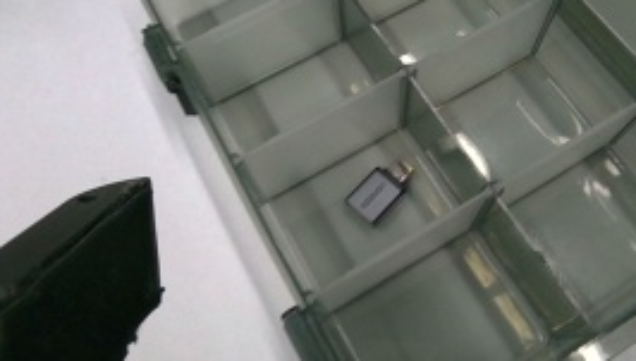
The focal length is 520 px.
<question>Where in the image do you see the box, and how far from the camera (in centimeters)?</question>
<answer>[414, 94], 17 centimetres</answer>
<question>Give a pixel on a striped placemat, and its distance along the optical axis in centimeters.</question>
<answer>I can't answer that: there isn't a striped placemat in the photo.</answer>
